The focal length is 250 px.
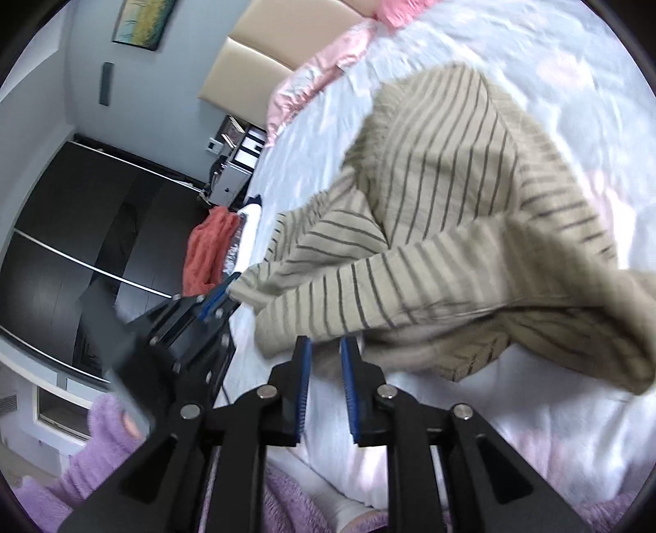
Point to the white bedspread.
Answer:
(513, 53)

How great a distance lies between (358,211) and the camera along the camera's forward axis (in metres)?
0.208

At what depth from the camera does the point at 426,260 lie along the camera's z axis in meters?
0.146

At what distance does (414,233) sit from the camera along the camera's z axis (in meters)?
0.173

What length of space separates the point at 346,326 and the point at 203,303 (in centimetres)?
13.4

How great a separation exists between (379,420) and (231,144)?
1.738 m

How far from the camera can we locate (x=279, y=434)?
0.064 meters

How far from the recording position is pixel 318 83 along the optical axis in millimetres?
726

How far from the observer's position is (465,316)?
0.129m

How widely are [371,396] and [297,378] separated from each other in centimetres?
2.8

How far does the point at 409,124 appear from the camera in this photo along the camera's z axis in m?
0.174

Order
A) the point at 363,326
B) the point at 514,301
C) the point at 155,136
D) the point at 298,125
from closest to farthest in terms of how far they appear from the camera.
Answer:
the point at 514,301 < the point at 363,326 < the point at 298,125 < the point at 155,136

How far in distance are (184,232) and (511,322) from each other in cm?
190.5

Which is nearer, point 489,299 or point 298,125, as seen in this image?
point 489,299

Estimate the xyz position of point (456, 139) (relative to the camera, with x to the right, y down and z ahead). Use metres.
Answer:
(0.098, -0.104, 0.149)

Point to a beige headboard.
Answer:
(267, 53)

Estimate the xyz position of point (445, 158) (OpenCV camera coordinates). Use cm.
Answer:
(8.7, -8.7, 15.3)

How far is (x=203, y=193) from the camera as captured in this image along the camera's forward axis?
4.993ft

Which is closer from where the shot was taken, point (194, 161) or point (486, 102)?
point (486, 102)

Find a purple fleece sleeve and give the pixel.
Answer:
(82, 472)
